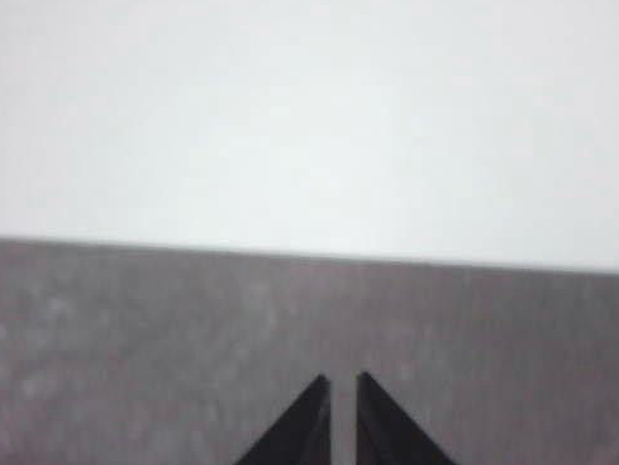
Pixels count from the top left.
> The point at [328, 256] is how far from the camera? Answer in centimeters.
79.8cm from the camera.
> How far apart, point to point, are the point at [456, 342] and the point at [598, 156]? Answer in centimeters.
I'd say 30.4cm.
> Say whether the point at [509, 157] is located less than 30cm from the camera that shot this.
no
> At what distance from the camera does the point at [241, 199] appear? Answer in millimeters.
Roughly 797mm from the viewpoint.
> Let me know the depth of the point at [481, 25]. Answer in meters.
Depth: 0.658m.
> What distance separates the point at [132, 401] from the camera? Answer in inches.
It's roughly 19.3in from the lens.
